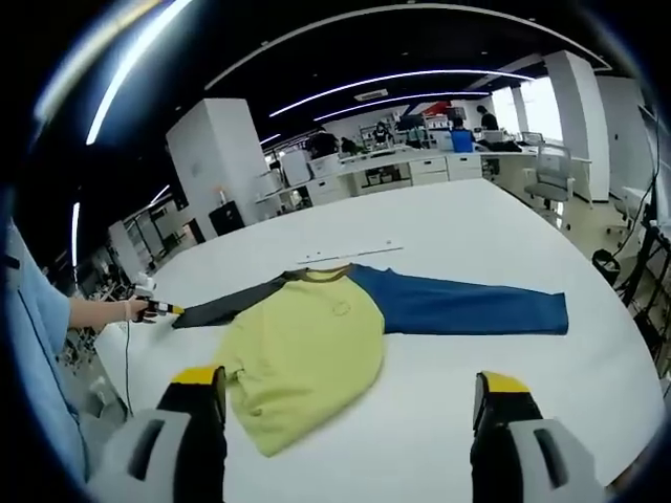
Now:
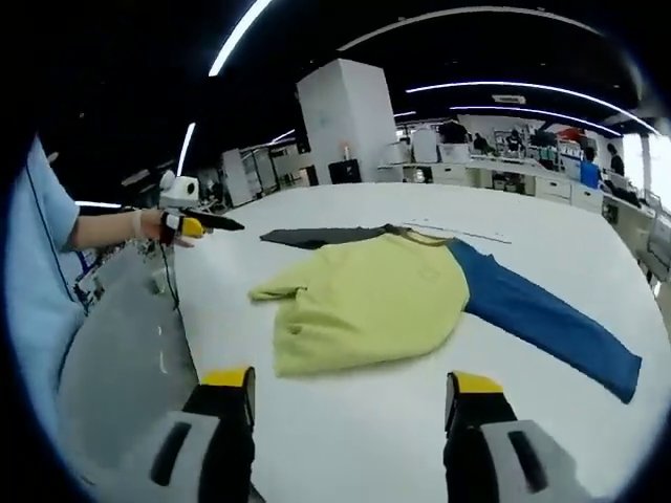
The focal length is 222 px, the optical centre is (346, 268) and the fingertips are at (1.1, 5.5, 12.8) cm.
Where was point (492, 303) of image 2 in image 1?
[407, 315]
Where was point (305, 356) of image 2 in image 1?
[278, 430]
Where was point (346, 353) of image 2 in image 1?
[309, 415]
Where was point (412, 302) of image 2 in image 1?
[338, 344]
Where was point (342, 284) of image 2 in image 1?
[272, 352]
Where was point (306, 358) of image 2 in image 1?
[280, 432]
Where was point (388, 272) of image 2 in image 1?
[306, 324]
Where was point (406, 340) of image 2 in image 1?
[350, 381]
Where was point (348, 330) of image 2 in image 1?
[300, 394]
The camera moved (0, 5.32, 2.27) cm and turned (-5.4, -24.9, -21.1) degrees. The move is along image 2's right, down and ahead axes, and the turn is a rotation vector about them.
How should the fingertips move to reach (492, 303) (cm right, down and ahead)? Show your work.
In image 1: (407, 315)
Lens distortion: too large to triangulate
Depth by eye: about 25.4 cm
Right of the camera: about 19.9 cm
Down from the camera: about 4.7 cm
Offset = (right, down, depth) - fingertips = (19.9, 4.7, 25.4) - (1.1, 5.5, 12.8) = (18.8, -0.8, 12.6) cm
Between the fingers? no
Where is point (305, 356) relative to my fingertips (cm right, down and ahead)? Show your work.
In image 1: (278, 430)
Lens distortion: too large to triangulate
Depth by eye: about 23.4 cm
Right of the camera: about -4.6 cm
Down from the camera: about 9.9 cm
Offset = (right, down, depth) - fingertips = (-4.6, 9.9, 23.4) - (1.1, 5.5, 12.8) = (-5.7, 4.4, 10.6) cm
Between the fingers? no
